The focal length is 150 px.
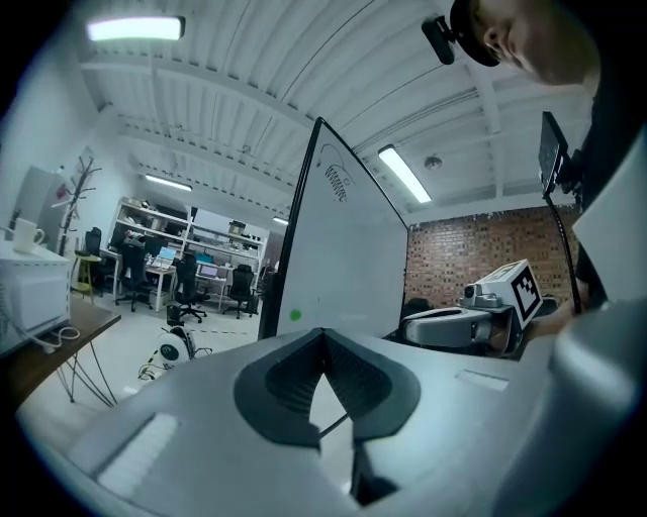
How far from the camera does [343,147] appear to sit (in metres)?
0.552

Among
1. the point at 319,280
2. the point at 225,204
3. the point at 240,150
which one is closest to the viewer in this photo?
the point at 319,280

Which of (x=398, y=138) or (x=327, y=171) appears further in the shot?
(x=398, y=138)

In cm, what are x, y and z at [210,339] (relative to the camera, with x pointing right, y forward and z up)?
(-159.3, 171.1, -122.7)

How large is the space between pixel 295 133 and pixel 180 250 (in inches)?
134.34

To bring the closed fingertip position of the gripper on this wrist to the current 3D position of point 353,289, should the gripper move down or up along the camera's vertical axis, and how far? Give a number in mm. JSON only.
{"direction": "down", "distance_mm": 89}

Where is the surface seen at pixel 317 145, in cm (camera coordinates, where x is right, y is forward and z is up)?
(-1.7, 44.9, 36.1)

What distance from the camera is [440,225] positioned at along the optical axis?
2267 millimetres

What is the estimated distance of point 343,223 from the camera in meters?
0.543

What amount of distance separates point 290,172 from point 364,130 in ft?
4.921

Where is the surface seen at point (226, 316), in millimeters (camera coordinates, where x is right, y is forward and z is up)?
(-2014, 2765, -1323)

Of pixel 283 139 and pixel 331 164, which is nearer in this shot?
pixel 331 164

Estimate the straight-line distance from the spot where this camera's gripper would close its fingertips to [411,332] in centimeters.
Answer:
10.6

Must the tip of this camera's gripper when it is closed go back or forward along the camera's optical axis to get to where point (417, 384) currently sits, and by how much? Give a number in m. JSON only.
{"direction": "back", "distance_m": 0.064}

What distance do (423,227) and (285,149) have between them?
8.872 feet

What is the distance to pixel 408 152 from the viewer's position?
165.4 centimetres

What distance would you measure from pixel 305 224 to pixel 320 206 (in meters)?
0.088

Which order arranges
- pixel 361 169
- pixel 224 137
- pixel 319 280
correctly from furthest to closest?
pixel 224 137
pixel 361 169
pixel 319 280

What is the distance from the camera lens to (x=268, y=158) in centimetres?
220.9

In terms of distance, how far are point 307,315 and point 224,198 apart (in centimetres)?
451.4

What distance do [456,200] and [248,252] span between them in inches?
204.37

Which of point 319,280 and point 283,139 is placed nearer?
point 319,280

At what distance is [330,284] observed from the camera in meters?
0.490

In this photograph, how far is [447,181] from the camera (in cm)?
189.2

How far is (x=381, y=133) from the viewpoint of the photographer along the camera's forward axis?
1.488 meters

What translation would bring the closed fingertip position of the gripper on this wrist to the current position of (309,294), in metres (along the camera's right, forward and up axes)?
(-0.046, 0.317, -0.063)

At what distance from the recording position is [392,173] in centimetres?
212.2
